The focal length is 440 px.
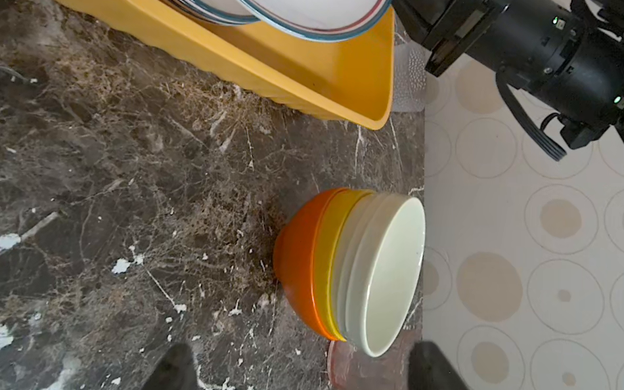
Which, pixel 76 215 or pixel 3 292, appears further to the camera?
pixel 76 215

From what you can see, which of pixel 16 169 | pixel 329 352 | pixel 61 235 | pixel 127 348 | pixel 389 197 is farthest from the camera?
pixel 329 352

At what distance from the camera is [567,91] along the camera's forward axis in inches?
11.37

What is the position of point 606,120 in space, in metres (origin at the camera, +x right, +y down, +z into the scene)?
(0.193, -0.047, 0.291)

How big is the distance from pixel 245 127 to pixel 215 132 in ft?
0.112

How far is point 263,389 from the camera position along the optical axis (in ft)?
1.255

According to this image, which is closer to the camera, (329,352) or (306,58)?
(306,58)

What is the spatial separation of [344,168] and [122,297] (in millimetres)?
298

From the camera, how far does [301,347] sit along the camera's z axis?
436mm

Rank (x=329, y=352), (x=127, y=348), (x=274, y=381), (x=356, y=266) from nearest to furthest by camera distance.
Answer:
(x=127, y=348) < (x=356, y=266) < (x=274, y=381) < (x=329, y=352)

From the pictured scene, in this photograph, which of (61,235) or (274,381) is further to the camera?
(274,381)

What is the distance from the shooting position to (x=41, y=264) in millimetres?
216

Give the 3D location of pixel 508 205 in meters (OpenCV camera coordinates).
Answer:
(0.339, 0.011, 0.790)

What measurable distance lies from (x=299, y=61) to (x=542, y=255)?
56.5cm

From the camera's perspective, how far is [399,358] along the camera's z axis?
439 millimetres

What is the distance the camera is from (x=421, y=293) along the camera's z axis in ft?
2.525

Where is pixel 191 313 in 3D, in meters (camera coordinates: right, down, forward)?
(-0.080, 0.071, 0.306)

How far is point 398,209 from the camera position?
325 millimetres

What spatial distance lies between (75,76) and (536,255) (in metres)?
0.750

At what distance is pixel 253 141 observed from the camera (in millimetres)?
357

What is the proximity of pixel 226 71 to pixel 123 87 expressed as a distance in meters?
0.061

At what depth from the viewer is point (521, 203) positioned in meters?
0.779

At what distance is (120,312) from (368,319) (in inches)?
6.96
